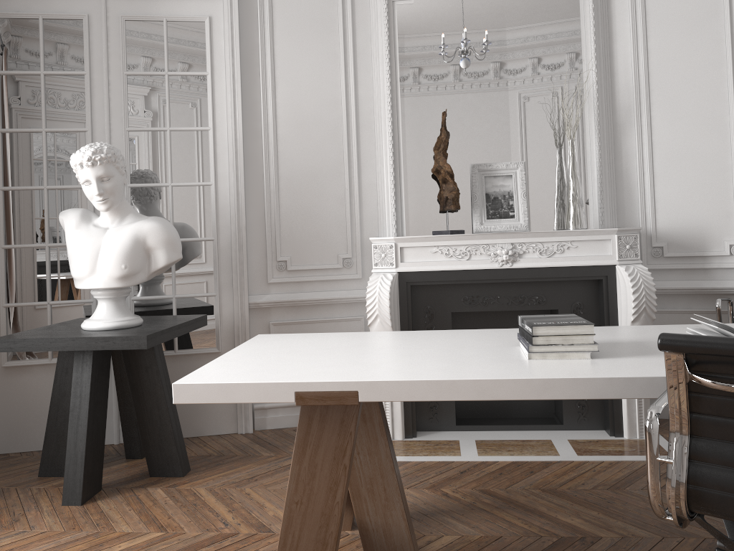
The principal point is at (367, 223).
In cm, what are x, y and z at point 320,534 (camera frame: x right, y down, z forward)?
(-13, 90, 185)

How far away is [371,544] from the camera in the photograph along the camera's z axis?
2.14 metres

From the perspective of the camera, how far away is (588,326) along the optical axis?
1.94 meters

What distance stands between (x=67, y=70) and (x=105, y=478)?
2.27 metres

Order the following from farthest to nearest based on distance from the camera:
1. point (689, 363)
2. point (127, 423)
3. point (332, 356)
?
point (127, 423)
point (332, 356)
point (689, 363)

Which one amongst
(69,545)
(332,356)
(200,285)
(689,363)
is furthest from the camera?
(200,285)

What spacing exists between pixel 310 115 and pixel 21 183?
1730mm

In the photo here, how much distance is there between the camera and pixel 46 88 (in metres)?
3.68

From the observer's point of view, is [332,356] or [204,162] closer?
[332,356]

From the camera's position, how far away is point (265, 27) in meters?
3.96

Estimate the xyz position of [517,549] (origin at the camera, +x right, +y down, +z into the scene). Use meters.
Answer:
(0.54, 1.17, 2.29)

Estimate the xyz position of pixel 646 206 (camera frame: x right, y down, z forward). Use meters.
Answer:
(1.69, -0.10, 3.83)

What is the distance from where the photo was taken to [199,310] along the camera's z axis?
12.4 ft

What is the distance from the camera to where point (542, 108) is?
12.8 ft

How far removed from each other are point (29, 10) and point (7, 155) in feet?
2.79

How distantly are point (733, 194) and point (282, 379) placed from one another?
3052 mm

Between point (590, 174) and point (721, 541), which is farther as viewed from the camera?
point (590, 174)

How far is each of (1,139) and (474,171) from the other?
109 inches

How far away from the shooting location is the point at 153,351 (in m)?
3.15

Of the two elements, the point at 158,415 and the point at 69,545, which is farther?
the point at 158,415

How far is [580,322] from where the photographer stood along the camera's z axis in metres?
1.98

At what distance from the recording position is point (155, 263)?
3.15 m

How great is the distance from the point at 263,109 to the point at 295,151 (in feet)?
1.06
